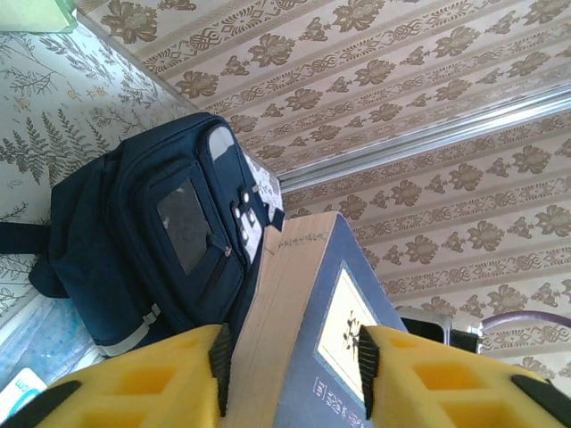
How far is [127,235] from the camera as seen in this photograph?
28.2 centimetres

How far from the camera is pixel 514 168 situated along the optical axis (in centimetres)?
76.2

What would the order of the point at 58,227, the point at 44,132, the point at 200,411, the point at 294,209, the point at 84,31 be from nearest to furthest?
the point at 200,411 → the point at 58,227 → the point at 44,132 → the point at 84,31 → the point at 294,209

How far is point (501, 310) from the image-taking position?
0.710 meters

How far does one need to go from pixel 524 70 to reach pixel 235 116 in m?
0.569

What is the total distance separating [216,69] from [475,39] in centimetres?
42.7

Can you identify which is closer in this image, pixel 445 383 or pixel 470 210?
pixel 445 383

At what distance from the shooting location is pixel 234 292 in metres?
0.409

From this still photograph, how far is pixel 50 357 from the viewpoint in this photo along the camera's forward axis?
26.7 cm

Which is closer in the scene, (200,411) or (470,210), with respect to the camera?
(200,411)

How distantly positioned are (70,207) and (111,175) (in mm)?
40

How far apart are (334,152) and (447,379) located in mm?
831

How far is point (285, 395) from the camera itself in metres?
0.086

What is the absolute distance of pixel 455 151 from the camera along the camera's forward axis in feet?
2.688

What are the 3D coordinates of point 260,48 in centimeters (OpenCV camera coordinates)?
(-4.2, -25.0, 52.0)

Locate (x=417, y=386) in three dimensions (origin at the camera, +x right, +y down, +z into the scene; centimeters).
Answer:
(2.3, 3.1, 6.3)

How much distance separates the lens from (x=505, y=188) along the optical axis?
76.0cm

